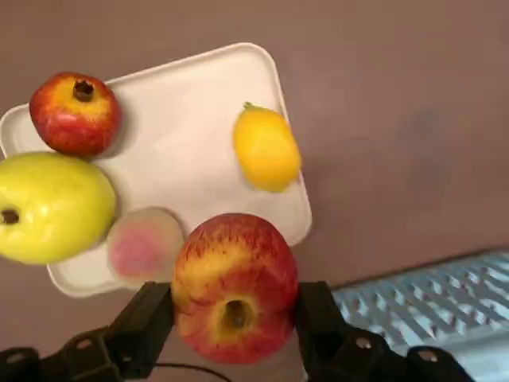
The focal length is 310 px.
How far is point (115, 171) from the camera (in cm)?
34.5
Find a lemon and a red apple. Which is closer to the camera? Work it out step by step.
Lemon: pixel (267, 149), depth ≈ 27.9 cm
Red apple: pixel (235, 288), depth ≈ 12.2 cm
Compare the depths: 12.2 < 27.9
Closer to the camera: red apple
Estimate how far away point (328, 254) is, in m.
0.36
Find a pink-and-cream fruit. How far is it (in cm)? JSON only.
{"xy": [144, 246], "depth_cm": 28.9}
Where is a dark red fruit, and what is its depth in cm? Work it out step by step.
Position in the image: (76, 114)
Edge pixels: (47, 144), (106, 85)
Apparent span = √((106 − 47)² + (144 − 85)²) = 83 px
True span ≈ 7.7 cm
Depth = focal length × true span ÷ apparent span = 310 × 7.7 ÷ 83 = 28.8 cm
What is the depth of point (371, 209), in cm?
34.9
